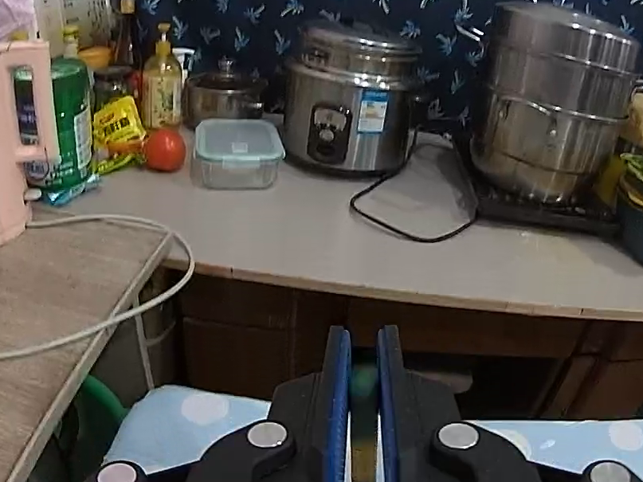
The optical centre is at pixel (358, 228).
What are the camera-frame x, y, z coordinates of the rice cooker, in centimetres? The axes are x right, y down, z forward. [-2.1, -22.7, 81.0]
